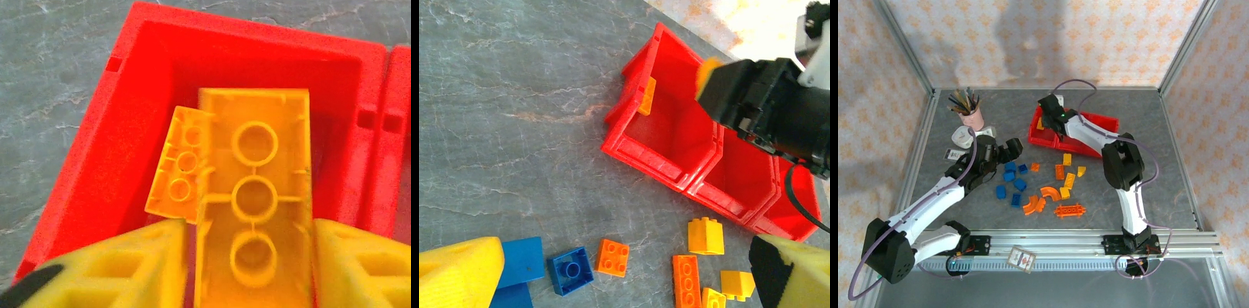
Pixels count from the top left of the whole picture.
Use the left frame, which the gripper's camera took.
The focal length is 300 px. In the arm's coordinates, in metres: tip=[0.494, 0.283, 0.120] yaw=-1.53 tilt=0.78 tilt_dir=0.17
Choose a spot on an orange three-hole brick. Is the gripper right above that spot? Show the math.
Orange three-hole brick: at (254, 192)
Going straight down, the gripper lands at: (250, 233)
Offset right in the image ≈ 0.002 m
Offset up in the image ≈ 0.011 m
Image right, in the arm's axes = (cos(yaw), sin(yaw)) = (cos(-1.53), sin(-1.53)) = (0.041, -0.999)
Image up, in the arm's axes = (-sin(yaw), cos(yaw)) = (0.999, 0.041)
Move = offset right × image right + offset up × image up = 0.002 × (0.041, -0.999) + 0.011 × (0.999, 0.041) = (0.011, -0.002) m
Goal = tip + move = (0.494, 0.283) + (0.011, -0.002) = (0.505, 0.281) m
Distance to move = √(0.011² + (-0.002)²) = 0.011 m
Lined up (within 0.02 m)? 0.011 < 0.02, so yes
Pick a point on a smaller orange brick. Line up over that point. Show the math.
Smaller orange brick: at (180, 169)
Going straight down, the gripper lands at: (250, 233)
Offset right in the image ≈ -0.048 m
Offset up in the image ≈ 0.031 m
Image right, in the arm's axes = (cos(yaw), sin(yaw)) = (cos(-1.53), sin(-1.53)) = (0.041, -0.999)
Image up, in the arm's axes = (-sin(yaw), cos(yaw)) = (0.999, 0.041)
Move = offset right × image right + offset up × image up = -0.048 × (0.041, -0.999) + 0.031 × (0.999, 0.041) = (0.029, 0.049) m
Goal = tip + move = (0.494, 0.283) + (0.029, 0.049) = (0.523, 0.332) m
Distance to move = √(0.029² + 0.049²) = 0.057 m
Lined up before moving (within 0.02 m)? 0.057 ≥ 0.02, so no
